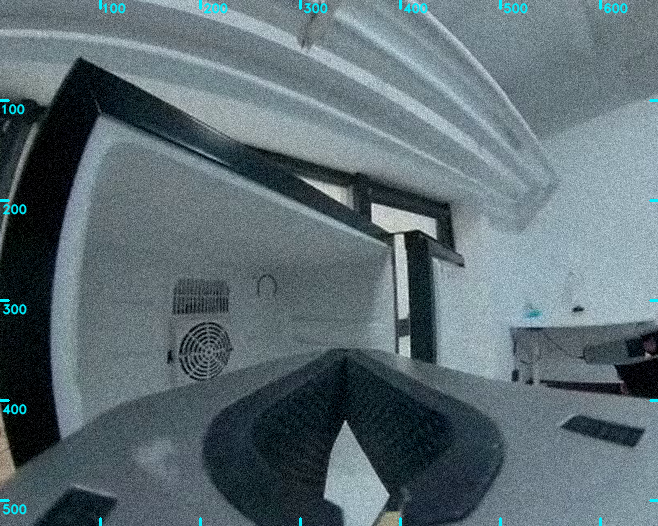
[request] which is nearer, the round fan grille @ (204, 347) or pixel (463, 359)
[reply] The round fan grille @ (204, 347) is in front.
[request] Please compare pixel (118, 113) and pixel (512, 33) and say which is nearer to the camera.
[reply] Pixel (118, 113).
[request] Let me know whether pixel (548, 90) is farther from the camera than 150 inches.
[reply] no
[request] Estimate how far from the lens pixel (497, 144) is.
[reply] 49.4 inches, roughly.
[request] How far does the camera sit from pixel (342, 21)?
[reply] Somewhere near 23.2 inches.
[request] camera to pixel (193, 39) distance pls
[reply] Somewhere near 24.2 inches.
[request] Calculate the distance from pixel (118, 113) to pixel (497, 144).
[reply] Close to 70.4 inches.
